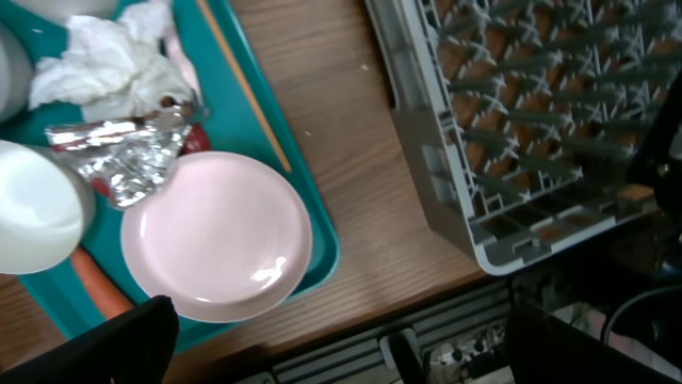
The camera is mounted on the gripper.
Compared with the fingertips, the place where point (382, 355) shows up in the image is lower.
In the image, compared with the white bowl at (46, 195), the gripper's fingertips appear lower.
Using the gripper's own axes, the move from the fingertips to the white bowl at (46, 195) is 28.5 cm left, 7.5 cm down and 22.4 cm forward.
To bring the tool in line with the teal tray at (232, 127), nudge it left.
